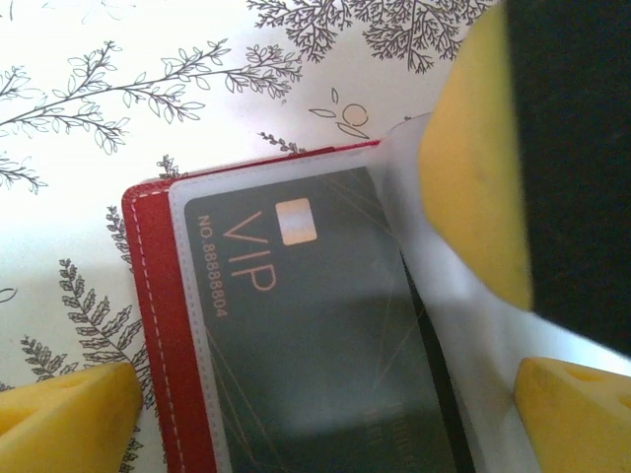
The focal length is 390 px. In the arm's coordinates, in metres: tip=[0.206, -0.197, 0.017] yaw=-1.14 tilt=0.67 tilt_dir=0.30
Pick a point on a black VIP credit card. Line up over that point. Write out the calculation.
Black VIP credit card: pixel (320, 367)
Spot straight below the gripper: (326, 377)
Error right in the image ≈ -0.002 m
Error up in the image ≈ 0.003 m
Image right, in the arm's axes = (cos(yaw), sin(yaw)) = (cos(-1.14), sin(-1.14)) = (0.418, -0.909)
Image up, in the arm's axes = (-sin(yaw), cos(yaw)) = (0.909, 0.418)
Move = error right × image right + error up × image up = -0.002 × (0.418, -0.909) + 0.003 × (0.909, 0.418) = (0.002, 0.003) m
Target = tip + move = (0.206, -0.197) + (0.002, 0.003) = (0.208, -0.194) m
Length of the move = √(0.002² + 0.003²) = 0.004 m
Lined up already (within 0.02 m)? 0.004 < 0.02, so yes
